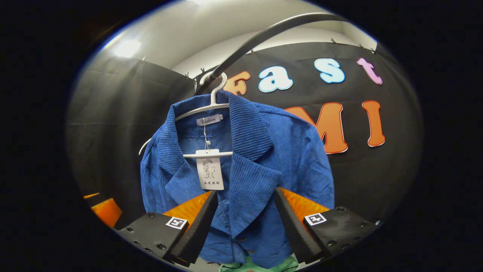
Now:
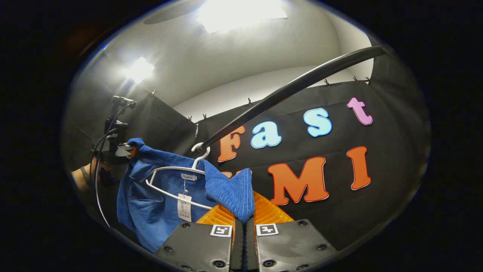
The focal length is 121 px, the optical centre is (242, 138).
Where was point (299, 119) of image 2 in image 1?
[310, 65]
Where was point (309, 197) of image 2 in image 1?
[328, 147]
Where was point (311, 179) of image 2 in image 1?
[329, 126]
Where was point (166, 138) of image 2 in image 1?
[163, 97]
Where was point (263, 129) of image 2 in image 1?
[271, 73]
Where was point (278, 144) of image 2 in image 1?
[290, 88]
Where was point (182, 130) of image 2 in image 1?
[180, 86]
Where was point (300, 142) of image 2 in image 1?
[313, 87]
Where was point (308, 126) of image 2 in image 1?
[320, 72]
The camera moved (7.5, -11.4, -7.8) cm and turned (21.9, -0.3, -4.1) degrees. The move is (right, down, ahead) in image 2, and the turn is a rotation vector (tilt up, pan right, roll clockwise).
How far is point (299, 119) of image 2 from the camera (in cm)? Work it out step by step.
Match in image 1: (310, 65)
Lens distortion: too large to triangulate
Depth by eye ≈ 84.7 cm
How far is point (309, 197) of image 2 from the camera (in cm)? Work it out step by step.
Match in image 1: (328, 147)
Lens distortion: too large to triangulate
Depth by eye ≈ 58.1 cm
